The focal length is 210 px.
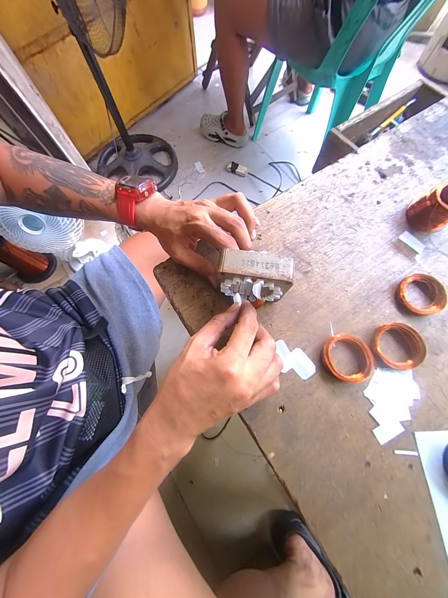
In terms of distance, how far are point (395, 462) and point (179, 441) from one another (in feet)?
0.725

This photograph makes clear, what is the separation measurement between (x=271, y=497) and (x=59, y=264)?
1090 mm

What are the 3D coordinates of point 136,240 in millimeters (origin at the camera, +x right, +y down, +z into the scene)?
(-186, -124, 447)

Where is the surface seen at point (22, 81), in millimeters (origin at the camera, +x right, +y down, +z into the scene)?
(-508, -547, 532)

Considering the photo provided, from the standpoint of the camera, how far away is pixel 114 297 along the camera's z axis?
0.409m

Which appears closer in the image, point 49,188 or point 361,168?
point 49,188

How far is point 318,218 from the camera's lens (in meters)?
0.300

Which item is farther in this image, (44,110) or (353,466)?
(44,110)

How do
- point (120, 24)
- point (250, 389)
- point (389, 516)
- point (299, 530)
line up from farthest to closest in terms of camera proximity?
point (120, 24) > point (299, 530) > point (389, 516) > point (250, 389)

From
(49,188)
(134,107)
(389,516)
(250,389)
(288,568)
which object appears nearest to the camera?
(250,389)

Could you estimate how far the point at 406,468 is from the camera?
21.6 centimetres

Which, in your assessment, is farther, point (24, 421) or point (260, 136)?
point (260, 136)

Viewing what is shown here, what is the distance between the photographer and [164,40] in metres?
1.108

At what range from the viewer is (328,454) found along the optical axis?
8.68 inches

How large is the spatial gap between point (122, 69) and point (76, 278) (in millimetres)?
1305

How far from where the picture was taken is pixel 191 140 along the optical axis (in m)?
1.252

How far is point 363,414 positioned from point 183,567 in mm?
315

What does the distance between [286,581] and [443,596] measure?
37.4cm

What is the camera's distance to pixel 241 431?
2.157ft

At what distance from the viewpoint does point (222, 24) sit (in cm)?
81.6

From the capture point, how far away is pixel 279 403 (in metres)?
0.234

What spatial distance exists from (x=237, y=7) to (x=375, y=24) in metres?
0.445

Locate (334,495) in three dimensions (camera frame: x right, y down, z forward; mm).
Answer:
(110, 196, 211)
